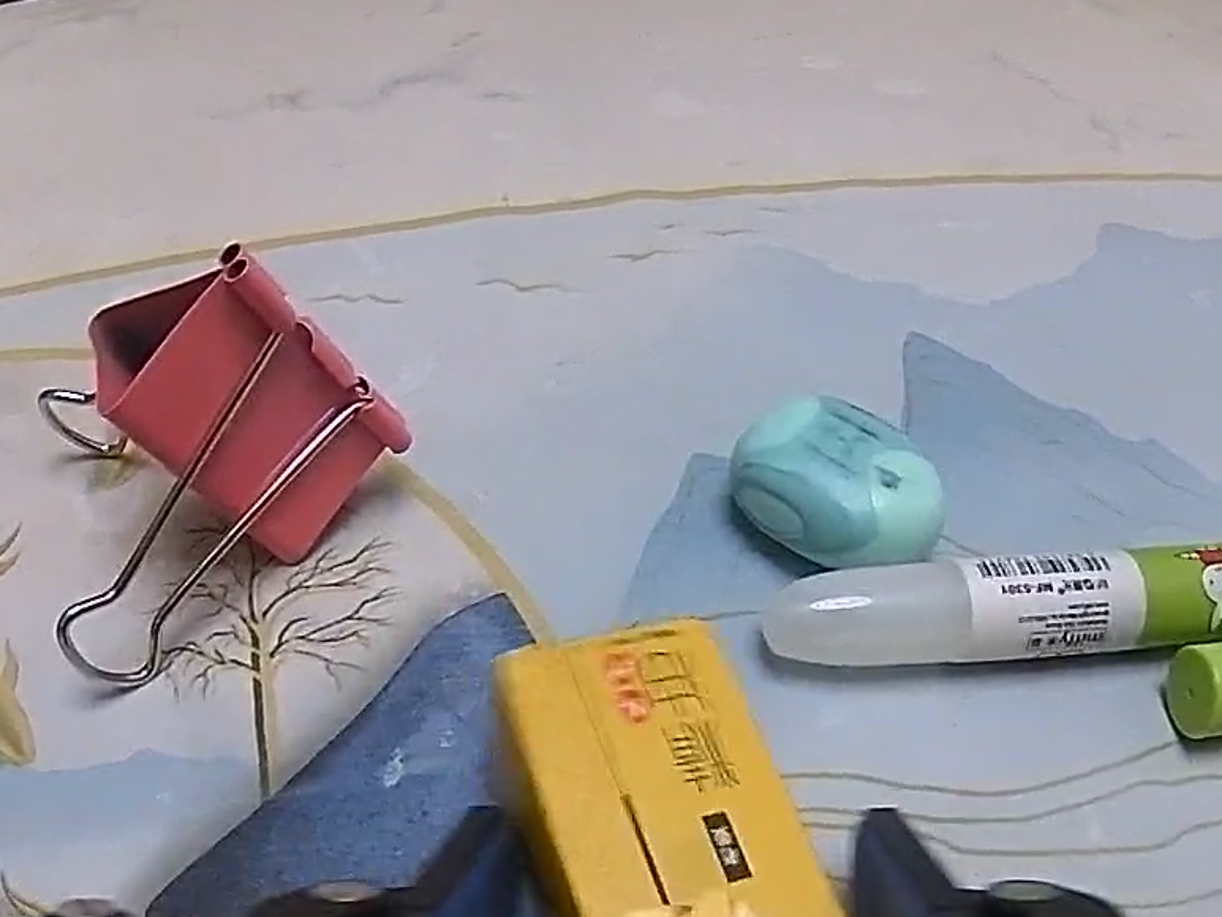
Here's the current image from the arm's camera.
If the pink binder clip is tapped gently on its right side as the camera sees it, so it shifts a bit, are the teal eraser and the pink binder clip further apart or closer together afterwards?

Further apart

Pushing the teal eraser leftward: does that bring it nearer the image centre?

Yes

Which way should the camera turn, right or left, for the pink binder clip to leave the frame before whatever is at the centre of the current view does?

Right

